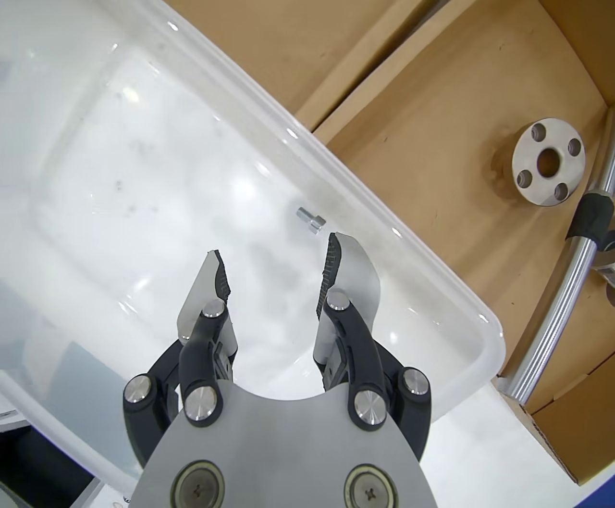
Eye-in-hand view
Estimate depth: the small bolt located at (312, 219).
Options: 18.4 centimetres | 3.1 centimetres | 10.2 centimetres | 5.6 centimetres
18.4 centimetres
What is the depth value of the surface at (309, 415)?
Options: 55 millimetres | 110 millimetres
55 millimetres
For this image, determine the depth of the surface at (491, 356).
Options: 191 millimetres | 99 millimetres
191 millimetres
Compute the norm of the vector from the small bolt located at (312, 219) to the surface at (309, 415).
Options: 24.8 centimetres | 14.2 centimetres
14.2 centimetres
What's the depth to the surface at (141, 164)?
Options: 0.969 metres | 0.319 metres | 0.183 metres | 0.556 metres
0.183 metres
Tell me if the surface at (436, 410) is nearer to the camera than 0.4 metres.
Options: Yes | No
Yes
